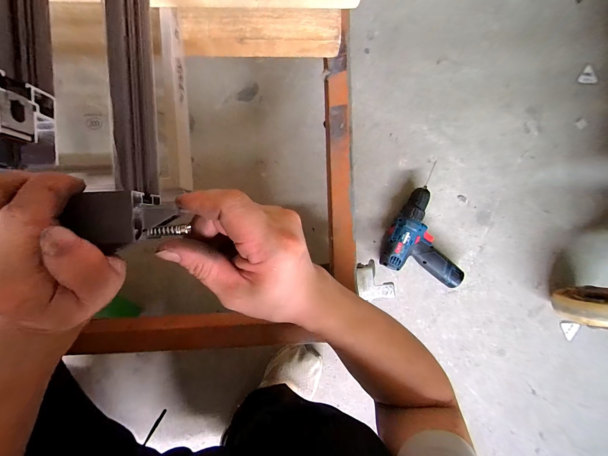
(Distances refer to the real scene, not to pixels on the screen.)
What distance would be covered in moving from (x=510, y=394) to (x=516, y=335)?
5.73 inches

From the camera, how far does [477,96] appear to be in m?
0.618

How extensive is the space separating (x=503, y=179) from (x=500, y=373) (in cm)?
44.5

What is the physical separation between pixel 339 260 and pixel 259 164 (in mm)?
306

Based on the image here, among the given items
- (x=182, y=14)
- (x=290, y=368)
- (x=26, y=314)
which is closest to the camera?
(x=26, y=314)

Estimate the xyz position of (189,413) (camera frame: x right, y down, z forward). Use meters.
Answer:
(-0.253, 0.409, 0.579)

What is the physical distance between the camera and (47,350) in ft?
0.669

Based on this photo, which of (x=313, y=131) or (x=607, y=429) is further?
(x=607, y=429)

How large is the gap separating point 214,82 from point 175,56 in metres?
0.255

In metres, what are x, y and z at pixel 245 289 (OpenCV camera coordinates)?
(-0.042, 0.044, 0.188)

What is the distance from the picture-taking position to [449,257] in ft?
1.989

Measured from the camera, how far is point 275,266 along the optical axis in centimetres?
17.4

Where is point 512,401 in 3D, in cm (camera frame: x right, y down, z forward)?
(48.5, 40.5, 61.3)

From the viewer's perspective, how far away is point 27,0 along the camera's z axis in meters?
0.117

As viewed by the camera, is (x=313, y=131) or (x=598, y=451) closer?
(x=313, y=131)

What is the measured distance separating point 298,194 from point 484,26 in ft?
1.841

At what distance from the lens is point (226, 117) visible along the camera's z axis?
1.859ft

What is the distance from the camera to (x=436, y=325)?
23.69 inches

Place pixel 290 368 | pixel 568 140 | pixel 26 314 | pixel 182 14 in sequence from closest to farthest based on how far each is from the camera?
pixel 26 314, pixel 182 14, pixel 290 368, pixel 568 140

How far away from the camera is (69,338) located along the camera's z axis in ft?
0.713

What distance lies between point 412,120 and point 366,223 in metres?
0.258

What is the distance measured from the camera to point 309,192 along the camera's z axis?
578 mm

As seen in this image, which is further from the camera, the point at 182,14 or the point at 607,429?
the point at 607,429
